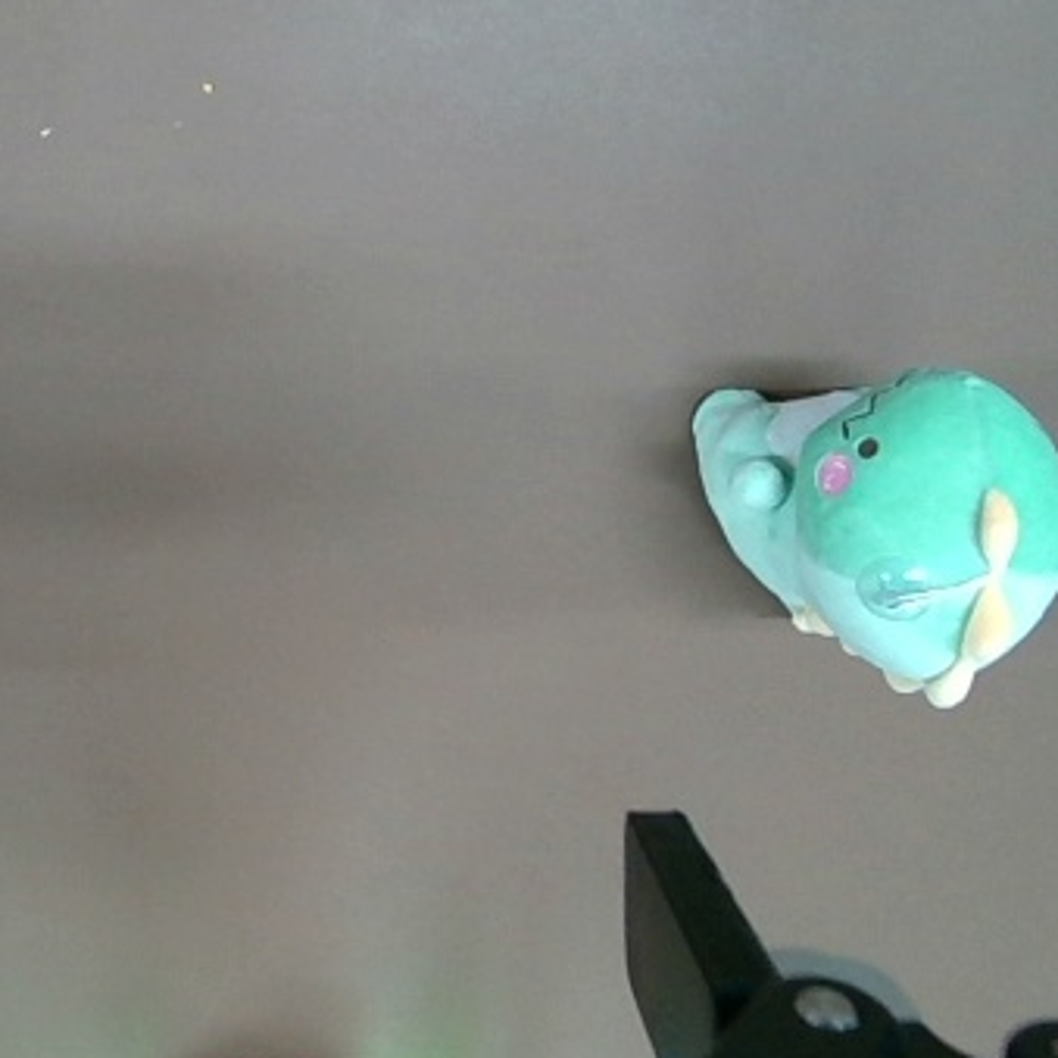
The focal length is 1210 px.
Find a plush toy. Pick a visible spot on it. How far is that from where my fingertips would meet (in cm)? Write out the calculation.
Where the fingertips would meet: at (271, 838), depth ≈ 16.4 cm
Plush toy: at (900, 510), depth ≈ 45.5 cm
Forward = object depth - fingertip depth = 45.5 - 16.4 = 29.1 cm
Right of the fingertips ≈ 21.9 cm
Down from the fingertips ≈ -1.7 cm
Distance = sqrt(forward^2 + right^2 + down^2) = sqrt(29.1^2 + 21.9^2 + (-1.7)^2) = 36.5 cm
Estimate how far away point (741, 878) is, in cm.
68.1
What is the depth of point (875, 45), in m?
0.574
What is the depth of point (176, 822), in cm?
66.7
